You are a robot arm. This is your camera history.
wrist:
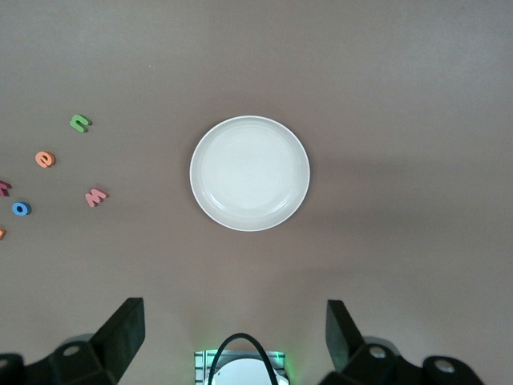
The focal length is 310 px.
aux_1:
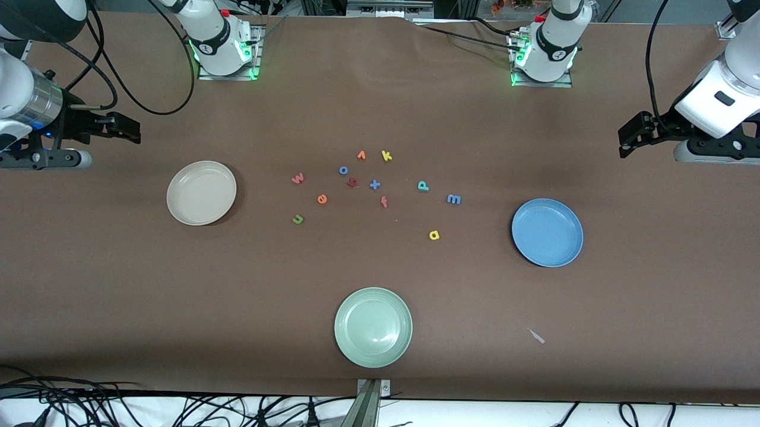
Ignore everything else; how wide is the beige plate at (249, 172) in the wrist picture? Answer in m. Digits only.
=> 0.200
